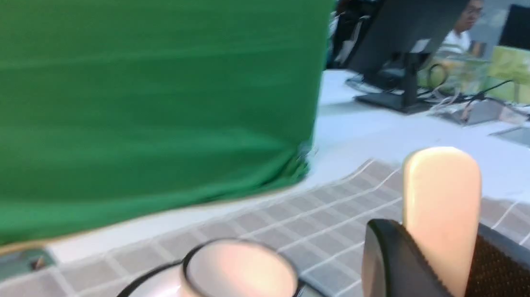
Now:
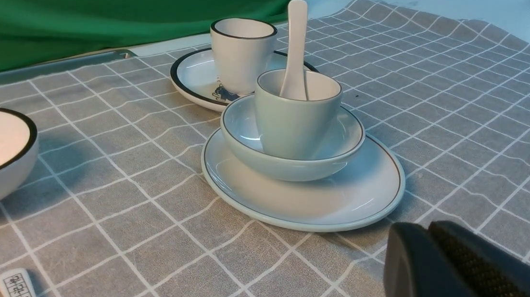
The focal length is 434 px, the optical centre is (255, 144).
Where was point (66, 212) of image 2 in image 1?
out of view
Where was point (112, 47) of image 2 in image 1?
[19, 242]
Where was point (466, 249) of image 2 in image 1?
on the gripper
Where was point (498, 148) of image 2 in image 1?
out of view
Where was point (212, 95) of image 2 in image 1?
out of view
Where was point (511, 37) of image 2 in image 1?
out of view
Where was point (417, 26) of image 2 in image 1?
hidden
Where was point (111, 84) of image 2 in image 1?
out of view
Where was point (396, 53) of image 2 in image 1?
hidden
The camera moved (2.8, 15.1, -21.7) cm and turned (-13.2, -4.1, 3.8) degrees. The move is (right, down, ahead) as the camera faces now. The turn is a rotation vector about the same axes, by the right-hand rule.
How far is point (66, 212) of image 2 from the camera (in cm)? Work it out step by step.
Match in image 1: out of view, so can't triangulate
Depth ≈ 34.2 cm
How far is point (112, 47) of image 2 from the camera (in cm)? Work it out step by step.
Match in image 1: (19, 242)
Lens distortion: small
Without the rotation = (19, 242) rotated by (13.2, 4.1, -3.8) degrees = (67, 152)
Parallax in y = 152 - 47 = 105 px
Pixels from centre = 152 - 144 = 8 px
Depth = (focal length × move down - pixels from centre × move ahead) / parallax = (434 × 15.1 - 8 × (-21.7)) / 105 = (6553.4 - (-173.6)) / 105 = 6727 / 105 = 64.1 cm
